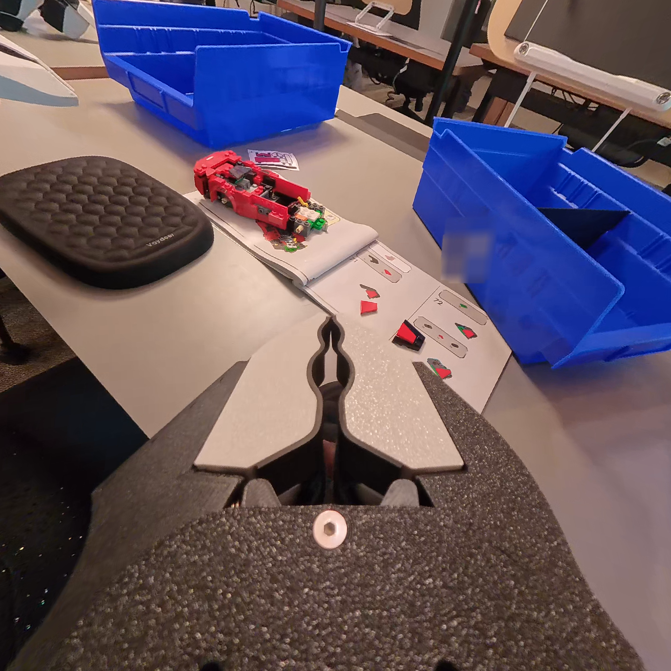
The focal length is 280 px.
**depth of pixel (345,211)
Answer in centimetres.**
about 36.3 centimetres

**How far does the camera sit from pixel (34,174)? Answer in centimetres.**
about 26.2 centimetres

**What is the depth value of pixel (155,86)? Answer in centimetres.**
about 35.2 centimetres

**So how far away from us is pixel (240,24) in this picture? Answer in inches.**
about 19.3 inches

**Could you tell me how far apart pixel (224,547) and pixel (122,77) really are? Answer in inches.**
about 22.8 inches

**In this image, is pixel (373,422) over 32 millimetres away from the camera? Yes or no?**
yes

